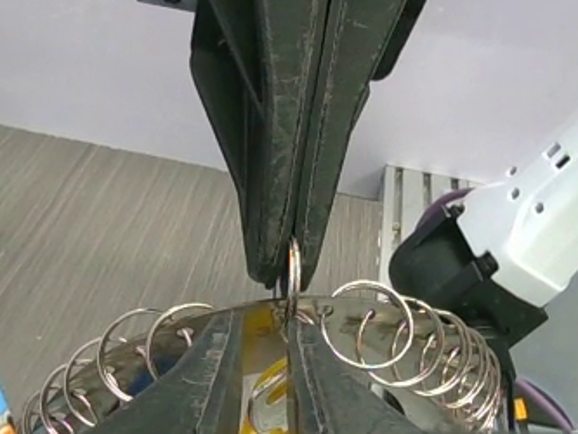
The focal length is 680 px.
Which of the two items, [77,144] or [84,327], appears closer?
[84,327]

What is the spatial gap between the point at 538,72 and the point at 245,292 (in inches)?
13.87

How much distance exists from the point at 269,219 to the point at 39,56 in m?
0.643

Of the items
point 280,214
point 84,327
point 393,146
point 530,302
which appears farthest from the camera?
point 393,146

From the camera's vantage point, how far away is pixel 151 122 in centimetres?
73.3

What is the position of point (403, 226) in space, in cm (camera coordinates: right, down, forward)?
(10.9, 1.0, 65.7)

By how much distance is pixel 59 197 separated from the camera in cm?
61.7

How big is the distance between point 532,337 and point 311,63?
47.2 cm

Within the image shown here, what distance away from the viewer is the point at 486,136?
702mm

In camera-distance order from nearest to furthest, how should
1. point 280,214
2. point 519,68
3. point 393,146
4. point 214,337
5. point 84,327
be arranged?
1. point 214,337
2. point 280,214
3. point 84,327
4. point 519,68
5. point 393,146

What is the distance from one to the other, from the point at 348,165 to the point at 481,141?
0.140 metres

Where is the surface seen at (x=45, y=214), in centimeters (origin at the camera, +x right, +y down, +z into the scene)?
(-21.5, -0.2, 59.6)

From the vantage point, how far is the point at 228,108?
181mm

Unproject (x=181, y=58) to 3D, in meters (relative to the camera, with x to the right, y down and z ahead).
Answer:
(-0.109, -0.160, 0.696)

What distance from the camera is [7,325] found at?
1.603ft

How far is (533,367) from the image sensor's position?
0.532 metres

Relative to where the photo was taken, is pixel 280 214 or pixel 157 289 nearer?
pixel 280 214

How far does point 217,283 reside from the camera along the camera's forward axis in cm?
55.6

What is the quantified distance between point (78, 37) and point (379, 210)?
1.152 feet

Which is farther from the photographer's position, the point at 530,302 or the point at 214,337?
the point at 530,302

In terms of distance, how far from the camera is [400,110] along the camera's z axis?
0.699 metres

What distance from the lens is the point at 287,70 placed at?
5.73 inches

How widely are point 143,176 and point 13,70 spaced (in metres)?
0.204
